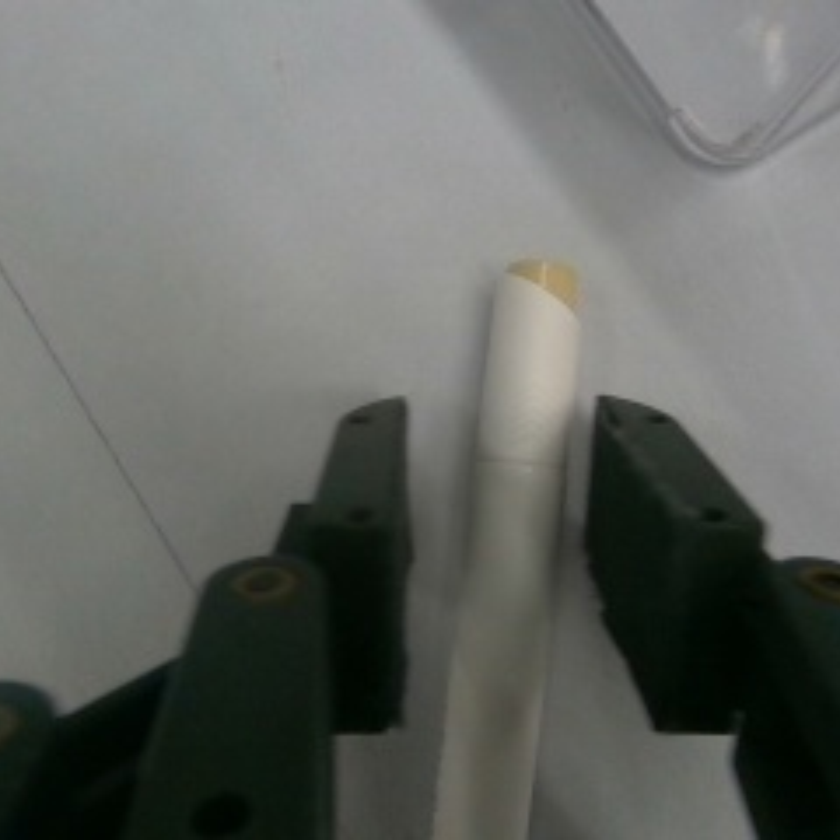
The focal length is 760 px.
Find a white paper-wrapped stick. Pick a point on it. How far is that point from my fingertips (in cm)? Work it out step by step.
Where the fingertips would meet: at (492, 463), depth ≈ 11.2 cm
White paper-wrapped stick: at (498, 673), depth ≈ 10.0 cm
Ahead = object depth - fingertip depth = 10.0 - 11.2 = -1.2 cm
Right of the fingertips ≈ 0.0 cm
Down from the fingertips ≈ 2.7 cm
Total distance = √(ahead² + right² + down²) = √((-1.2)² + 0.0² + 2.7²) = 3.0 cm
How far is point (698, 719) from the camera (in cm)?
7.4
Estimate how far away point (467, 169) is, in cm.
11.8
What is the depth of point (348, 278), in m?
0.12
